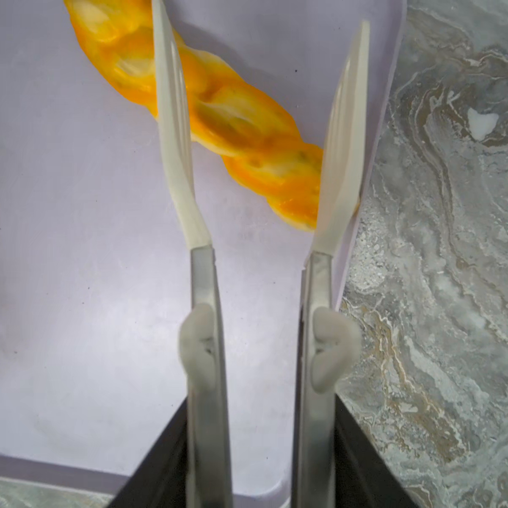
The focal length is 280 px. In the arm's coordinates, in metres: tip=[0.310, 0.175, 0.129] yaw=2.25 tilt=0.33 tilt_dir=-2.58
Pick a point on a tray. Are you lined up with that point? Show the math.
Tray: at (70, 261)
Spot straight below the gripper: (280, 413)
Offset right in the picture ~ -0.141 m
Offset up in the picture ~ 0.025 m
Picture right, in the arm's axes = (cos(yaw), sin(yaw)) = (cos(2.25), sin(2.25)) = (-0.628, 0.778)
Picture up, in the arm's axes = (-sin(yaw), cos(yaw)) = (-0.778, -0.628)
Move = offset right * picture right + offset up * picture up = -0.141 * (-0.628, 0.778) + 0.025 * (-0.778, -0.628) = (0.069, -0.125) m
New position = tip + move = (0.310, 0.175) + (0.069, -0.125) = (0.379, 0.050) m
Length of the move = sqrt(0.069**2 + (-0.125)**2) = 0.143 m
Lined up (within 0.02 m)? 0.143 >= 0.02, so no
